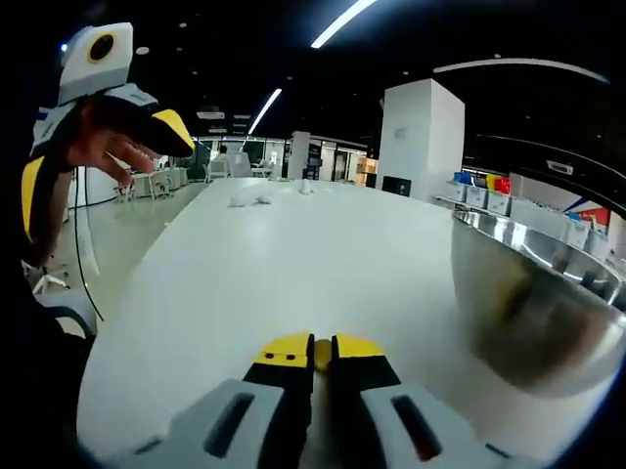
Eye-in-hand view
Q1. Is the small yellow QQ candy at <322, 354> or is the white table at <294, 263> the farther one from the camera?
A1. the white table

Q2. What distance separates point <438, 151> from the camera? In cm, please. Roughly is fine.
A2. 244 centimeters

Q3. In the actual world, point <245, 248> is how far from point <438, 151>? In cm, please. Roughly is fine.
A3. 305 centimeters

